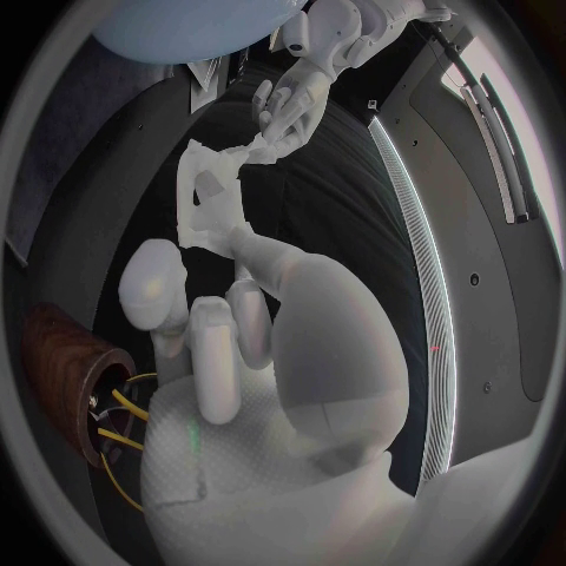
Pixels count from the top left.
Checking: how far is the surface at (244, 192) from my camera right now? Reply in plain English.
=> The surface at (244, 192) appears at a camera distance of 639 millimeters.
